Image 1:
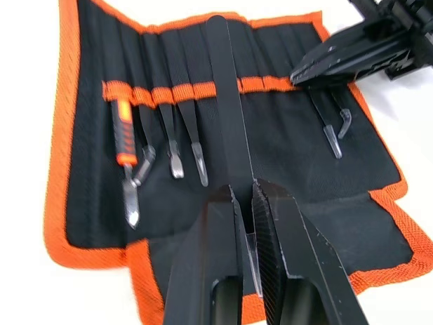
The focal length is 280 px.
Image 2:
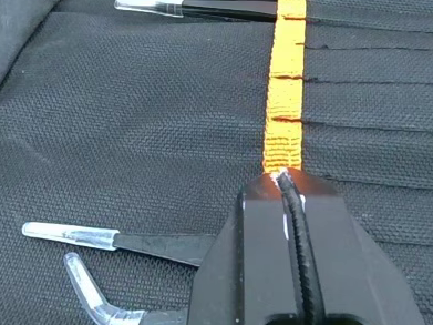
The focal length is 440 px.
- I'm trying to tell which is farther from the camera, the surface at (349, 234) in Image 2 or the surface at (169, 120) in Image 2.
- the surface at (169, 120) in Image 2
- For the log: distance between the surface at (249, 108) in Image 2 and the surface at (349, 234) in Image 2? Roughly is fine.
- 6 centimeters
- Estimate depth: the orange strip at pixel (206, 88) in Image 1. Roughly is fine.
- 19 centimeters
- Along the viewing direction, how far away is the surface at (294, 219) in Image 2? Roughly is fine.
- 7 centimeters
